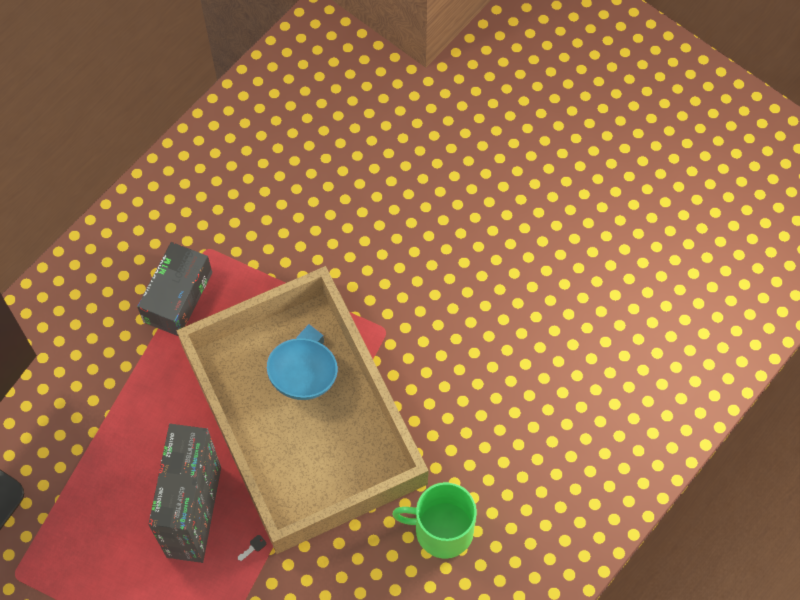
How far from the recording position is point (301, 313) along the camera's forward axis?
2723 mm

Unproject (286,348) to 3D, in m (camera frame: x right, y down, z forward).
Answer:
(-0.181, 0.078, 2.655)

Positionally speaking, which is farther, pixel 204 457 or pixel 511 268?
pixel 511 268

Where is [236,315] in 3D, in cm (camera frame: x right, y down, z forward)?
(-26.1, 2.5, 265.4)

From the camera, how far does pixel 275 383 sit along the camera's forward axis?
262.2cm

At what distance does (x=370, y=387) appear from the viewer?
2670 millimetres

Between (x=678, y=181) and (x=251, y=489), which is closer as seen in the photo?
(x=251, y=489)

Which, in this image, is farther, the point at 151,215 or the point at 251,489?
the point at 151,215

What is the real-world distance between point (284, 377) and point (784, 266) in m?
0.849

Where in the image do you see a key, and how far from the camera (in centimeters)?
[254, 546], 257.3 centimeters

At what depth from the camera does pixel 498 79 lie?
9.507 ft

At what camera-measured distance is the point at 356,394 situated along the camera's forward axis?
8.755 ft

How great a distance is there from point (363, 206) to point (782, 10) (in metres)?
1.443

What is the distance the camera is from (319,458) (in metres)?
2.627

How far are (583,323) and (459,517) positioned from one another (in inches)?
15.26

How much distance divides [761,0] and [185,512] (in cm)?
205.6

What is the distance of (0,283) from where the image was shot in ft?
11.583

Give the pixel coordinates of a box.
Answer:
(175,288)

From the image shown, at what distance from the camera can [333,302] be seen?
104.93 inches
